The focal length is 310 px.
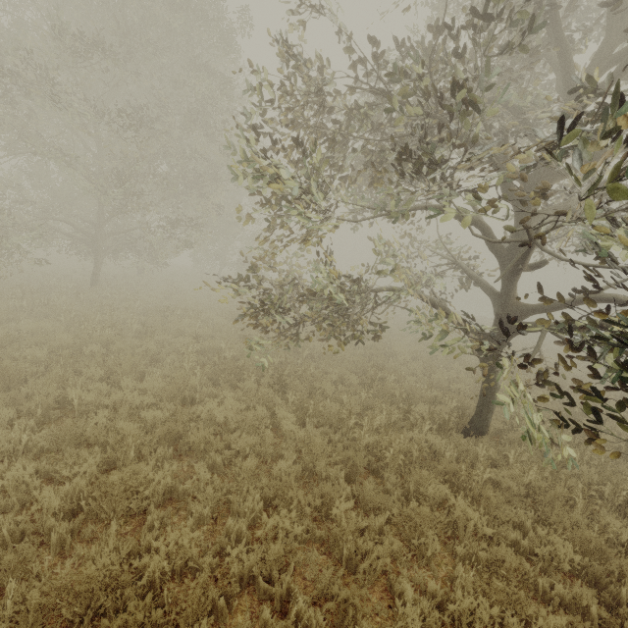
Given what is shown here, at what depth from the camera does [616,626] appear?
3.66 metres

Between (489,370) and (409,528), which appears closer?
(409,528)

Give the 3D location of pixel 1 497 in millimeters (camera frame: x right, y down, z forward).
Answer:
(-3997, 2340, 4016)

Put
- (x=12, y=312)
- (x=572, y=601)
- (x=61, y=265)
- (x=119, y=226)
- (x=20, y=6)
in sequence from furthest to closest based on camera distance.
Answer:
(x=61, y=265)
(x=119, y=226)
(x=20, y=6)
(x=12, y=312)
(x=572, y=601)

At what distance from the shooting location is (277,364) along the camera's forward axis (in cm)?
985

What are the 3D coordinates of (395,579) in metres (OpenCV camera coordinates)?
(1.05, 3.40, 4.03)

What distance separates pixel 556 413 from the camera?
3.96 metres

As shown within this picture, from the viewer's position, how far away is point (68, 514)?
13.1 ft

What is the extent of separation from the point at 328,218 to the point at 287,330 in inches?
127

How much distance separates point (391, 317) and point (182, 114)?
54.6 ft

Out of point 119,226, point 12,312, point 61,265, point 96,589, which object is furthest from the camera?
point 61,265

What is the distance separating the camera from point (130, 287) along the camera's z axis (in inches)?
690

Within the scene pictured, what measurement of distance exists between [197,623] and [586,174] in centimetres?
492

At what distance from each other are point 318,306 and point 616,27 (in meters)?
7.92

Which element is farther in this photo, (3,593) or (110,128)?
(110,128)

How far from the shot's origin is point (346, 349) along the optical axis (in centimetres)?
1308

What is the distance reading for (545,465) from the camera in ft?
13.0

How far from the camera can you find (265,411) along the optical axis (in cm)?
686

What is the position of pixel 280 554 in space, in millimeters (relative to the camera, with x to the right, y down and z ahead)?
(-395, 2808, 3660)

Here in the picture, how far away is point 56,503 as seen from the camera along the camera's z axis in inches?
147

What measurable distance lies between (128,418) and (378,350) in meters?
9.16

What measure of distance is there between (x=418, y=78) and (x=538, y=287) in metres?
3.20
